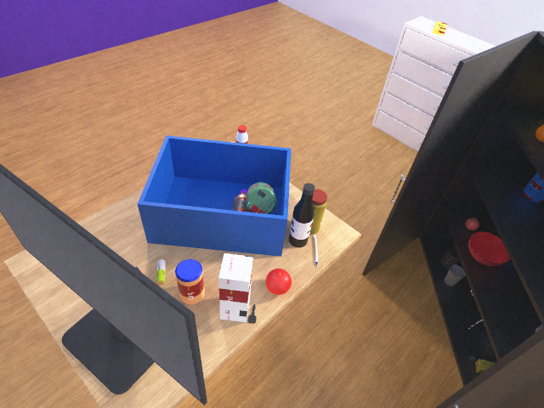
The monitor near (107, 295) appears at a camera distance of 68.2 cm.
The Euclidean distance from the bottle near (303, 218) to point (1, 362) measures 135.8 cm.
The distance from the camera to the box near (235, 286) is 87.2 cm.
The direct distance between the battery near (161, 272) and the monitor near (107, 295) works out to 37.3 cm.
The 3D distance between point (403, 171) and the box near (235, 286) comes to 190.6 cm.
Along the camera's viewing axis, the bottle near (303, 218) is 107.3 cm out.
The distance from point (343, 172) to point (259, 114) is 79.6 cm.
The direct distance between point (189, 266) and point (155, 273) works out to 17.2 cm.
